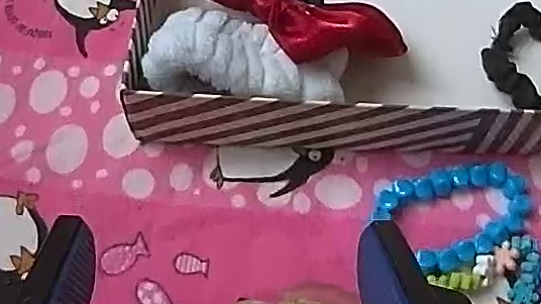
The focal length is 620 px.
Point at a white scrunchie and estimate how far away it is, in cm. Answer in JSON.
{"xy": [217, 48], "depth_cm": 24.6}
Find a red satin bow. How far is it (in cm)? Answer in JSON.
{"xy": [307, 30], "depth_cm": 25.5}
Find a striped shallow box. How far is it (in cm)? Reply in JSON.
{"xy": [160, 116], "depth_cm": 25.3}
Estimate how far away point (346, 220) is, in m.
0.247
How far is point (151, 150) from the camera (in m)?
0.270
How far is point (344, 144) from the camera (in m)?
0.260
